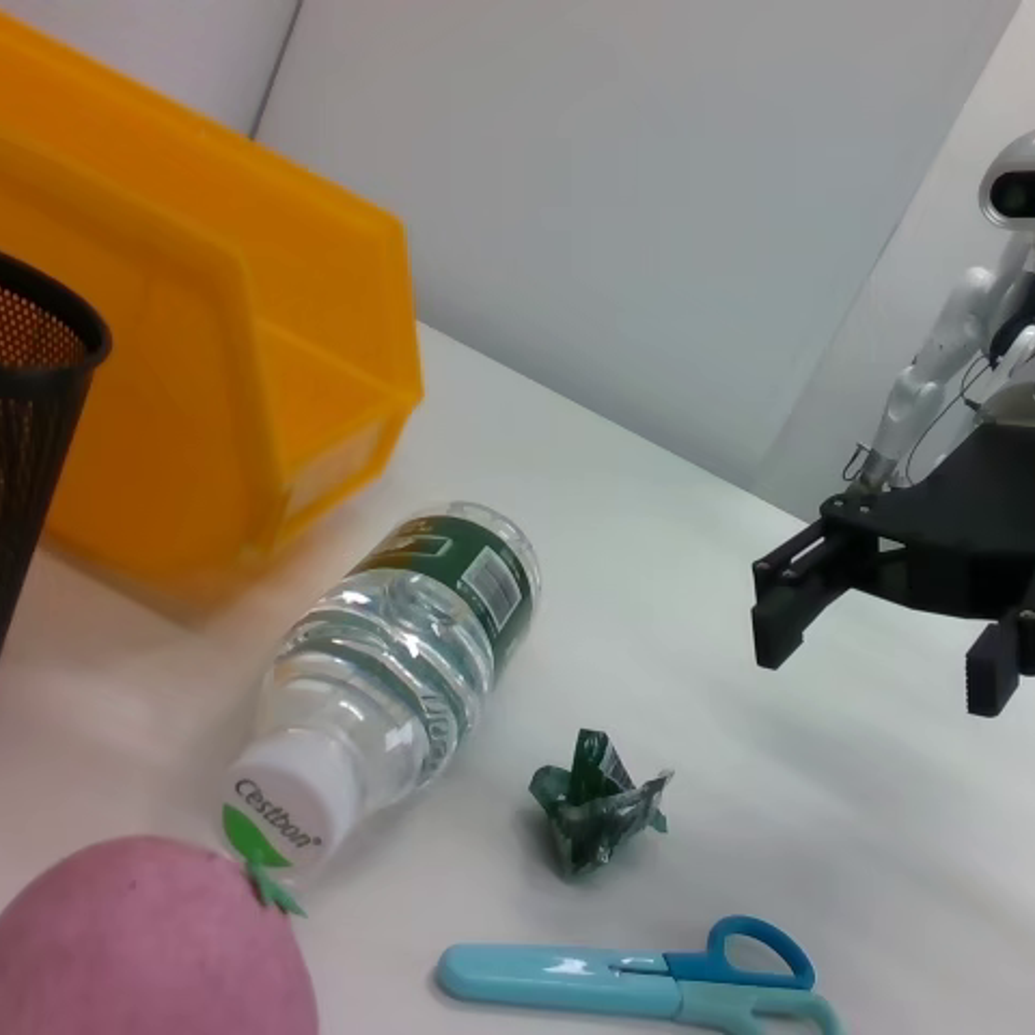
Work out how far the pen holder is from the camera's viewpoint. Measure in millimetres. No need to be exact.

349 mm

the bottle cap how wide
Measure in millimetres. No need to be exact.

32 mm

The bottle cap or the small green scrap located at [591, 803], which one's closer?

the bottle cap

